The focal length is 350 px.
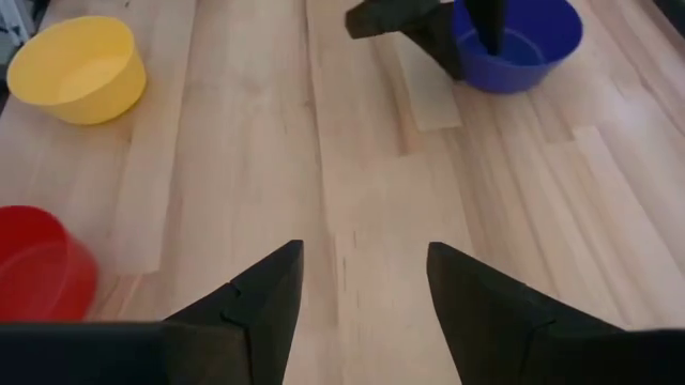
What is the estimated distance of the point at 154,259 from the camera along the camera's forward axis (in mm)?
287

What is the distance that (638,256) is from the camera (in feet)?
0.861

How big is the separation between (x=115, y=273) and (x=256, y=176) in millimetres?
140

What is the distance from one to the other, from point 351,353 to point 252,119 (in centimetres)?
23.6

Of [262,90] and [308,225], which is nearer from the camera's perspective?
[308,225]

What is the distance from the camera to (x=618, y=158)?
30.2 cm

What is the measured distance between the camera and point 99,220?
1.008 feet

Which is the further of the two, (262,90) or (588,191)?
(262,90)

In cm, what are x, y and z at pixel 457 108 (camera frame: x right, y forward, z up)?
(11.5, 33.8, 8.4)

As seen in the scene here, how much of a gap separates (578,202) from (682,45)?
0.235m

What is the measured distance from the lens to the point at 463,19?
14.04 inches

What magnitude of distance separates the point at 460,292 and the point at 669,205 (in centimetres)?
30.9

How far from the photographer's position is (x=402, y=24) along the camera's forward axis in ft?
0.803

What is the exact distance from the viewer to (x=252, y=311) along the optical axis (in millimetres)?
62

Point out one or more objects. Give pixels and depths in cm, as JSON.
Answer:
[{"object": "yellow bowl", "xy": [78, 66], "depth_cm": 38.3}]

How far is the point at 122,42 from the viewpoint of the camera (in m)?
0.370

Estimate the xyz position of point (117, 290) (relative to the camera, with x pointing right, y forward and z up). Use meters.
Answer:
(-0.179, 0.277, -0.077)

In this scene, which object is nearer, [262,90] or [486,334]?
[486,334]
